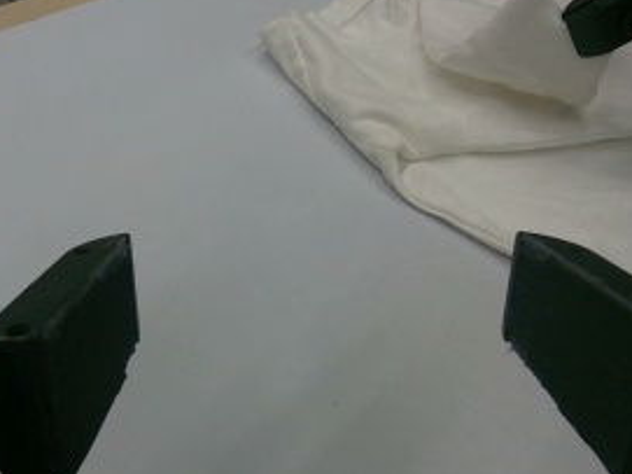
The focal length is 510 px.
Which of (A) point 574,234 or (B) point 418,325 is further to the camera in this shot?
(A) point 574,234

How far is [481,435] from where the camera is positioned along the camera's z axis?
0.578 feet

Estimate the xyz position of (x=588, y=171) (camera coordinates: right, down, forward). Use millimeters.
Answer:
(137, -33, 264)

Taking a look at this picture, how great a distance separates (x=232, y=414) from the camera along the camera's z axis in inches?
6.92

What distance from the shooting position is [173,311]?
202 mm

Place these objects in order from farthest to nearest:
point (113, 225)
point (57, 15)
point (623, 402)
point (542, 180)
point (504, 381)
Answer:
1. point (57, 15)
2. point (542, 180)
3. point (113, 225)
4. point (504, 381)
5. point (623, 402)

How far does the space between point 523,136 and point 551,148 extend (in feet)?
0.050

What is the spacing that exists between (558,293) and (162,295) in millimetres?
158

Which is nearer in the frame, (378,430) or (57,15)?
(378,430)

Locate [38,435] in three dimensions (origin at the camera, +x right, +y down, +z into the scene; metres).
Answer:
(-0.037, 0.027, 0.066)

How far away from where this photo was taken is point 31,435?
66 millimetres

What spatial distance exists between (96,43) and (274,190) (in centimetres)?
19.9

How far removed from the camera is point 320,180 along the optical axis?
0.842 ft

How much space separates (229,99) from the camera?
0.303 m

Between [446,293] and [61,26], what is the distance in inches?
13.14

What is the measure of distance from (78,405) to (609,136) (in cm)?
29.6

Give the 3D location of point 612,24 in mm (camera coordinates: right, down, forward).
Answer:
(132, -95, 233)

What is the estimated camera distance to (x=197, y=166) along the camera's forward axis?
0.260m

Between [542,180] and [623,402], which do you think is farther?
[542,180]

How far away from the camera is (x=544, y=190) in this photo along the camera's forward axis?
0.253 metres

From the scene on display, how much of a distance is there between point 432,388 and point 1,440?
0.490ft

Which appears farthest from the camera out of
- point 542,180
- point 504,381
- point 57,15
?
point 57,15

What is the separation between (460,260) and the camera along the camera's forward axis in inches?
8.93
